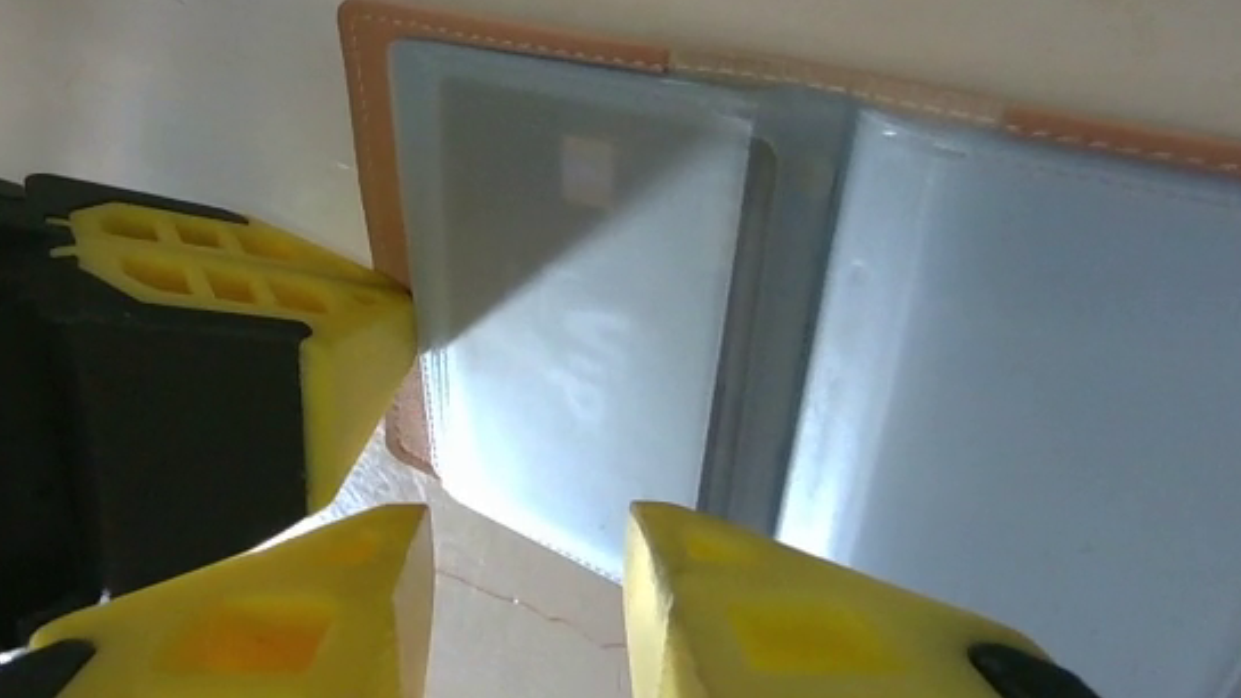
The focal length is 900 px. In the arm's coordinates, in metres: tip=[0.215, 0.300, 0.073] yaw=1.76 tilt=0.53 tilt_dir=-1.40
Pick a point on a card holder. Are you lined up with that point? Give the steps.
Card holder: at (820, 297)
Going straight down, the gripper lands at: (700, 326)
Offset right in the picture ≈ 0.016 m
Offset up in the picture ≈ 0.009 m
Picture right, in the arm's axes = (cos(yaw), sin(yaw)) = (cos(1.76), sin(1.76)) = (-0.188, 0.982)
Picture up, in the arm's axes = (-sin(yaw), cos(yaw)) = (-0.982, -0.188)
Move = offset right · picture right + offset up · picture up = 0.016 · (-0.188, 0.982) + 0.009 · (-0.982, -0.188) = (-0.012, 0.014) m
Target = tip + move = (0.215, 0.300) + (-0.012, 0.014) = (0.203, 0.314) m
Distance to move = √((-0.012)² + 0.014²) = 0.018 m
Lined up (within 0.02 m)? 0.018 < 0.02, so yes
